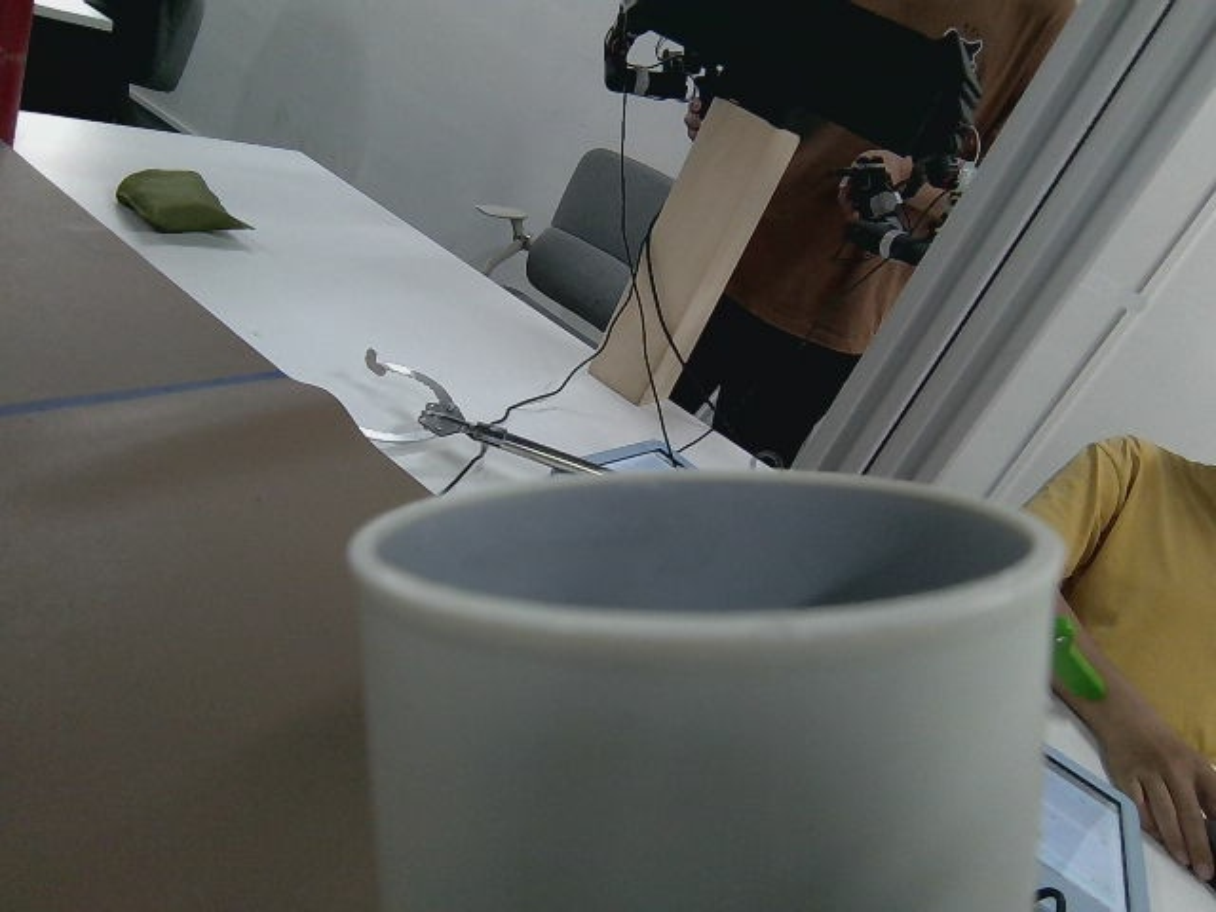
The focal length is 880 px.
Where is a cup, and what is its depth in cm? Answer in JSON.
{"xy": [753, 692], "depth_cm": 8.1}
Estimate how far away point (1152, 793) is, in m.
0.846
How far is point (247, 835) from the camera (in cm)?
34.7
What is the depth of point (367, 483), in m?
0.585
